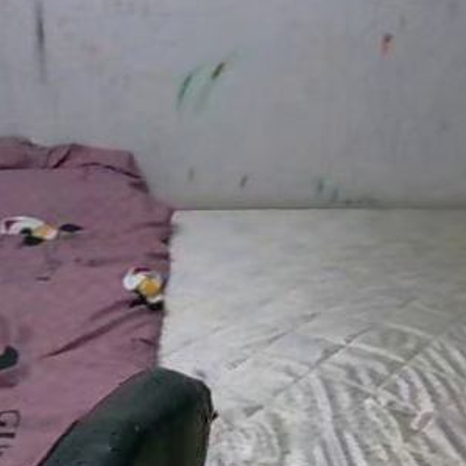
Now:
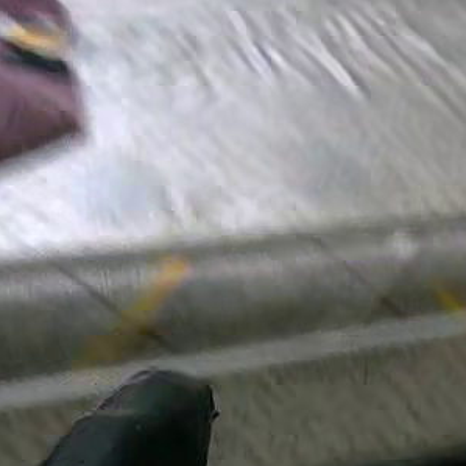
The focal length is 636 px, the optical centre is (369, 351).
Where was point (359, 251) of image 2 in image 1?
out of view
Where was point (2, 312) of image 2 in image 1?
out of view
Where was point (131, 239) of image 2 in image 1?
out of view
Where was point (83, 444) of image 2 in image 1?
on the gripper
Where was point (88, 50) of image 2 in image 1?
hidden
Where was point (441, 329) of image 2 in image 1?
out of view
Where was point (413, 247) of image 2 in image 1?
out of view
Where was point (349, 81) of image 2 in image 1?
out of view
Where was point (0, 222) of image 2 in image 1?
out of view
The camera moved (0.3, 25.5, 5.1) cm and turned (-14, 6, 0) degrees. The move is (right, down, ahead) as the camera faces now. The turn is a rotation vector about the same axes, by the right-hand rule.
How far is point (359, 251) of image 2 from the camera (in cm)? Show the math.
Match in image 1: out of view, so can't triangulate
Depth by eye ~ 41.8 cm
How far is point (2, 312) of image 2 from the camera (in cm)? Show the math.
Match in image 1: out of view, so can't triangulate
Depth by eye ~ 34.3 cm
